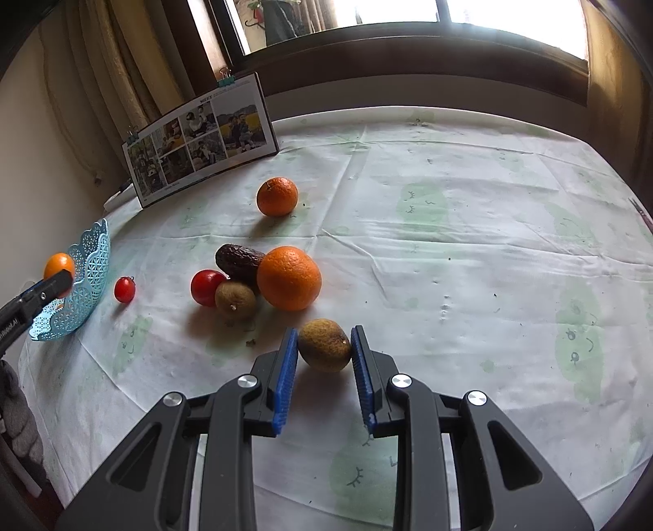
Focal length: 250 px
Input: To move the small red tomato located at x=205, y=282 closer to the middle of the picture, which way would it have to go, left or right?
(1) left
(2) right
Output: 2
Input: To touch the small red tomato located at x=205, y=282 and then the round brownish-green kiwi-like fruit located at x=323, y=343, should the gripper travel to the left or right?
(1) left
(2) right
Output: 2
